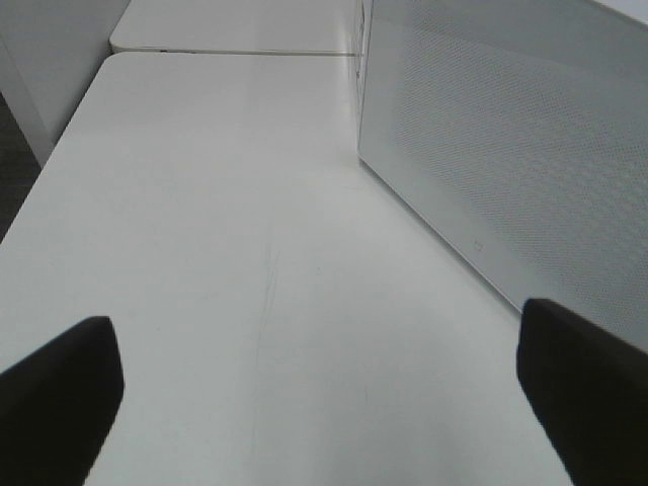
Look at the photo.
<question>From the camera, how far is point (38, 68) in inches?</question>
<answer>21</answer>
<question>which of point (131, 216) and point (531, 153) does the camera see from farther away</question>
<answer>point (131, 216)</answer>
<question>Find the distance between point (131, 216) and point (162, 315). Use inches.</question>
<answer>5</answer>
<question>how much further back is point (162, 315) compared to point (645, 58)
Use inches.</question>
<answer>6</answer>
